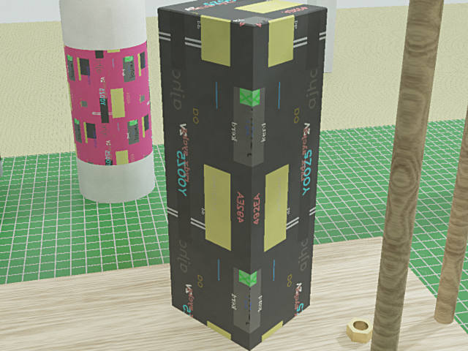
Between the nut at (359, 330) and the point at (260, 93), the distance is 7.5 inches.
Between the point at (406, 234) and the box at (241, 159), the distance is 4.5 inches.
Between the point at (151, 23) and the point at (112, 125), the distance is 160.0 inches.
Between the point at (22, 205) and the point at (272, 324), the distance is 11.9 inches.
